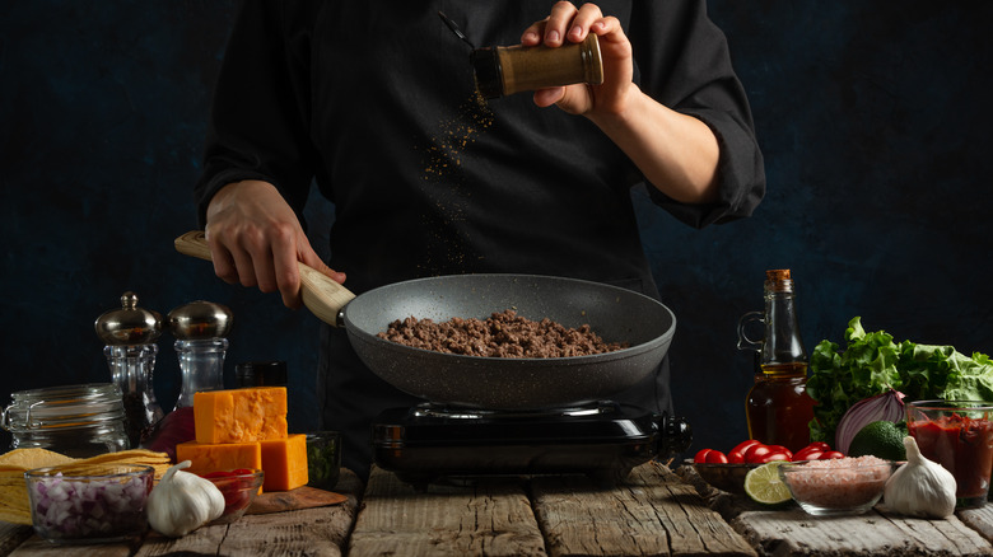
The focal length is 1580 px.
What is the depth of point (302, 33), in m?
1.709
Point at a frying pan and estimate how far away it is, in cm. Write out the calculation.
Position in the image: (481, 304)
Edge pixels: (176, 247), (665, 354)
Apparent size = √((665 − 176)² + (354 − 247)²) = 501 px
Actual size ≈ 43.4 cm
Distance = focal length × actual size / apparent size = 1580 × 43.4 / 501 = 136.9 cm
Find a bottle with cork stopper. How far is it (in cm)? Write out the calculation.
Position in the image: (778, 369)
Edge pixels: (773, 270), (783, 445)
Apparent size = √((783 − 773)² + (445 − 270)²) = 175 px
Actual size ≈ 16.8 cm
Distance = focal length × actual size / apparent size = 1580 × 16.8 / 175 = 151.7 cm
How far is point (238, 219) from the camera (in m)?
1.516
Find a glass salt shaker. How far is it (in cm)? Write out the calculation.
Position in the image: (194, 366)
Edge pixels: (169, 457), (211, 302)
Apparent size = √((211 − 169)² + (457 − 302)²) = 161 px
Actual size ≈ 14.6 cm
Distance = focal length × actual size / apparent size = 1580 × 14.6 / 161 = 143.3 cm
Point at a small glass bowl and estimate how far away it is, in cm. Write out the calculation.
Position in the image: (89, 501)
Edge pixels: (31, 504), (147, 499)
Apparent size = √((147 − 31)² + (504 − 499)²) = 116 px
Actual size ≈ 8.5 cm
Distance = focal length × actual size / apparent size = 1580 × 8.5 / 116 = 115.8 cm
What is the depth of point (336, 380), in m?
1.712
